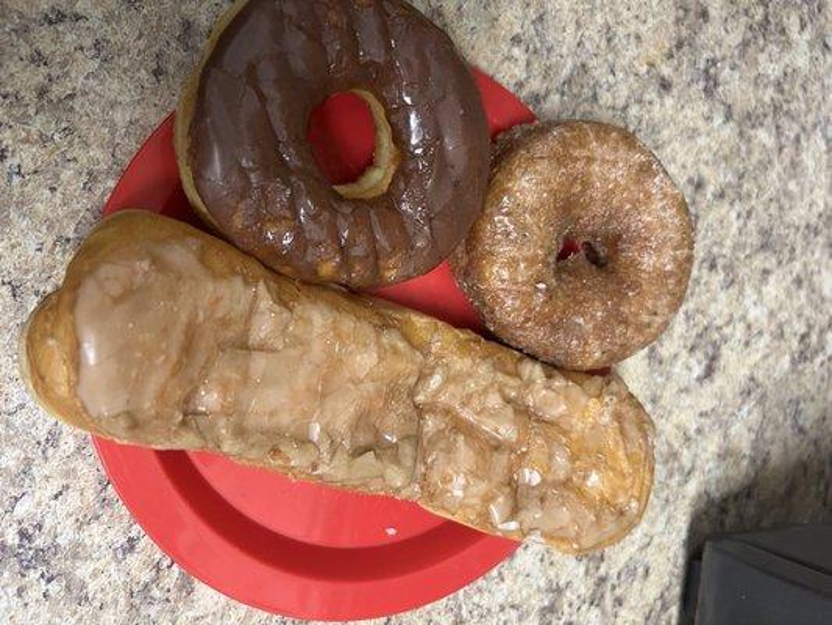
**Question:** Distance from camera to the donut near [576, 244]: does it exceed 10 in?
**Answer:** Yes

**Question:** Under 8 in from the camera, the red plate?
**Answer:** No

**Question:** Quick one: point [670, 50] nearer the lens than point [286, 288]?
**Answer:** No

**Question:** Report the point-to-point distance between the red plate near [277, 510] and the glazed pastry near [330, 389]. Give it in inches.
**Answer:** Roughly 2.2 in

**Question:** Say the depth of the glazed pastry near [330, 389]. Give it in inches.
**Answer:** Roughly 17.8 in

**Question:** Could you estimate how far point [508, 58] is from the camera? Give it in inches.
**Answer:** Roughly 20.8 in

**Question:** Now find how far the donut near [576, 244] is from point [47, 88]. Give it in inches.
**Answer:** Roughly 7.3 in

